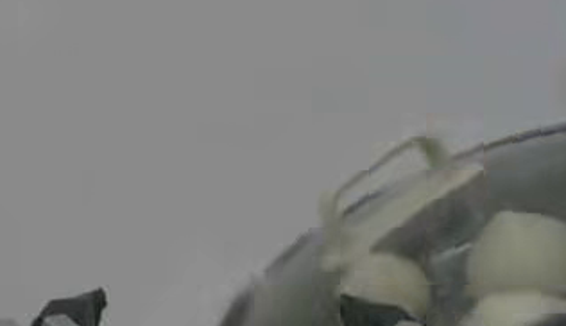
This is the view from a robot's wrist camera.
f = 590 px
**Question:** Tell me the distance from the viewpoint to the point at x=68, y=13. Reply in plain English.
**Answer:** 0.68 m or so.

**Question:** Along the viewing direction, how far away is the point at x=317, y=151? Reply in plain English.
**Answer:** About 0.75 m from the camera.

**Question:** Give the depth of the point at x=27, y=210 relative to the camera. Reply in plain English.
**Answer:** Roughly 0.68 m.

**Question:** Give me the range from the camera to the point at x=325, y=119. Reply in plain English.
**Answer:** It's 0.75 m away.

